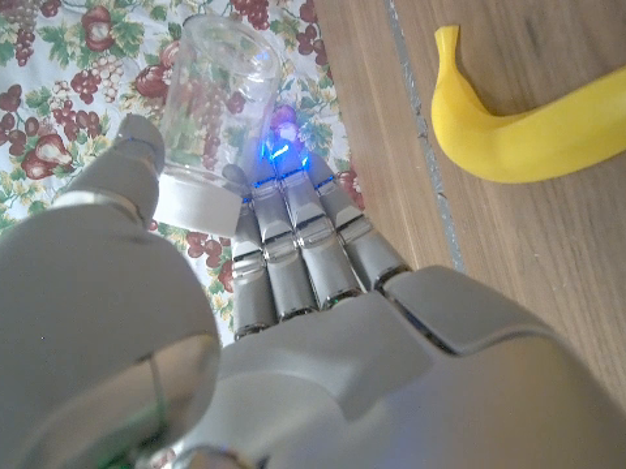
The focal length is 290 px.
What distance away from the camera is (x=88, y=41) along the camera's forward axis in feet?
1.781

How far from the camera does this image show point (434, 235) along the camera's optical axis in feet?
1.096

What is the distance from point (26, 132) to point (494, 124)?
0.733 metres

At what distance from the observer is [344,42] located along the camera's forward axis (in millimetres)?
471

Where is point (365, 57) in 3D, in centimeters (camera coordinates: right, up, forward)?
(6.9, 21.8, 40.4)

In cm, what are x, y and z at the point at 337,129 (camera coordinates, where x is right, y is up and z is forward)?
(4.4, 18.5, 57.0)

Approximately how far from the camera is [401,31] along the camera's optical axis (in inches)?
12.06

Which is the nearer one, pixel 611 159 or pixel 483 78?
pixel 611 159

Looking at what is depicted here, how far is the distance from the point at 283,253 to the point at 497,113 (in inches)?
7.52

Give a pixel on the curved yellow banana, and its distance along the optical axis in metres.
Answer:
(557, 119), 0.143 metres

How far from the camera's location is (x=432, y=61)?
26.9cm

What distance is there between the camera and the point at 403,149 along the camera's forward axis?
0.360 meters

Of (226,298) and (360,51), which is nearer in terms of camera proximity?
(360,51)

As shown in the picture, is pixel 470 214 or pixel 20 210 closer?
pixel 470 214

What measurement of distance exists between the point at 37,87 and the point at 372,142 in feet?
2.086

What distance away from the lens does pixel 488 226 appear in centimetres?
24.9

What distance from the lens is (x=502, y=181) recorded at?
0.626ft

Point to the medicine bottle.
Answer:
[211,119]

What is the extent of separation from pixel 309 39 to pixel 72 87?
0.466 metres
